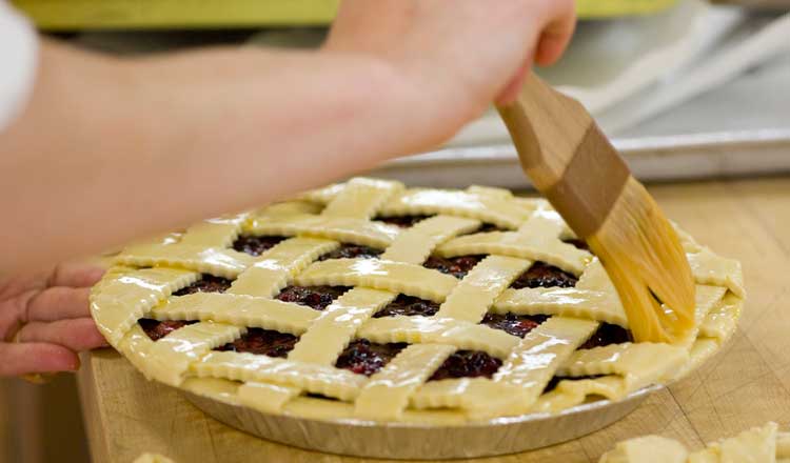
Calculate the distance from the wooden brush handle @ (566,155) to the pastry brush @ (604,208).
[a] 0.027 m
[b] 0.010 m
[c] 0.016 m
[d] 0.045 m
a
Please report the distance between the lens and the pie @ (396,309).
[a] 0.373 m
[b] 0.120 m
[c] 0.212 m
[d] 0.659 m
d
i need the depth for the wooden brush handle
[a] 0.294 m
[b] 0.601 m
[c] 1.231 m
b
Which would be longer on a tape measure, the brush bristles or the pie @ (396,309)?
[a] the brush bristles
[b] the pie
b
